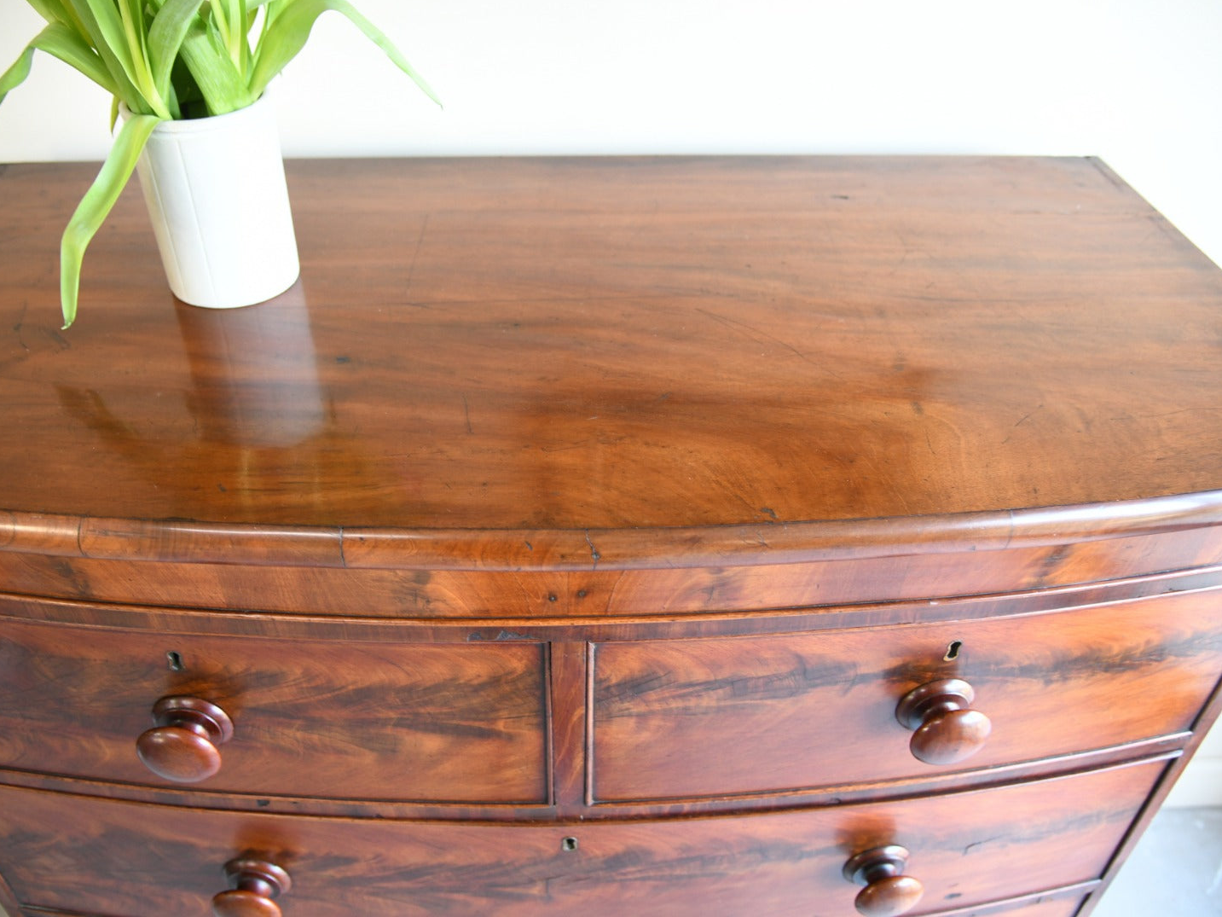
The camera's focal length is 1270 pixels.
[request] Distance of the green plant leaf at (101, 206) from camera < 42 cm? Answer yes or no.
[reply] no
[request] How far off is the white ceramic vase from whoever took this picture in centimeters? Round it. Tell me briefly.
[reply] Maybe 95 cm.
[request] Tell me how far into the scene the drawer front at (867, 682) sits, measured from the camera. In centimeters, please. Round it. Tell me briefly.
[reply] Estimated at 92 cm.
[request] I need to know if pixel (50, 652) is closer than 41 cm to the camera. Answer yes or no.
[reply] no
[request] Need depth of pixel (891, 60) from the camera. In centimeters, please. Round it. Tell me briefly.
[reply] Around 122 cm.
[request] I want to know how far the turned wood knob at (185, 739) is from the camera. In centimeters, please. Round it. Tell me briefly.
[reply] Approximately 90 cm.
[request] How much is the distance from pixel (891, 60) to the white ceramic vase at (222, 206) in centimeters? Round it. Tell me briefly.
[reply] The distance is about 65 cm.
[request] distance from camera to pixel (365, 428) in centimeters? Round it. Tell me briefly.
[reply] Somewhere near 89 cm.
